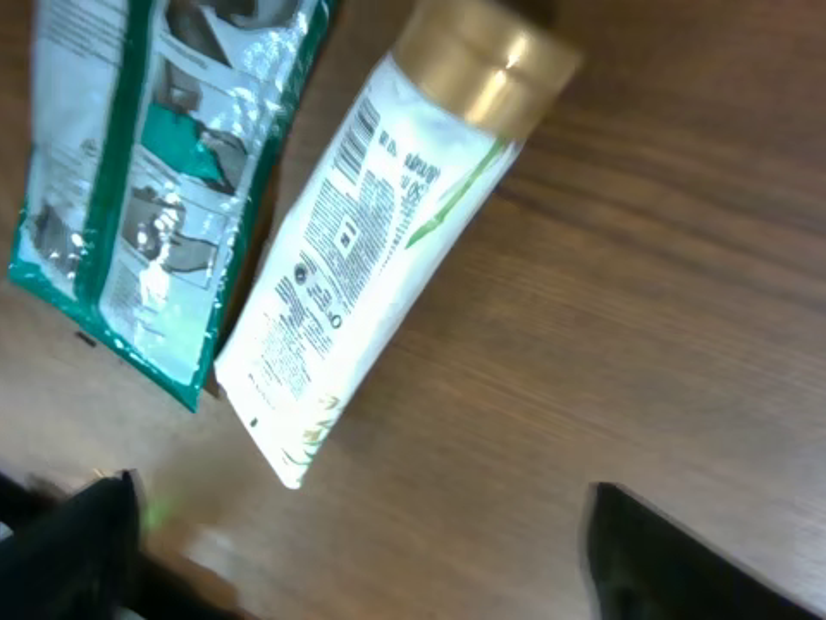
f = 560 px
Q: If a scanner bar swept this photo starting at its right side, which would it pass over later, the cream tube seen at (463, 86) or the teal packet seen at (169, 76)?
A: the teal packet
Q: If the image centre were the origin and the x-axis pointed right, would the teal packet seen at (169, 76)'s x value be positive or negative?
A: negative
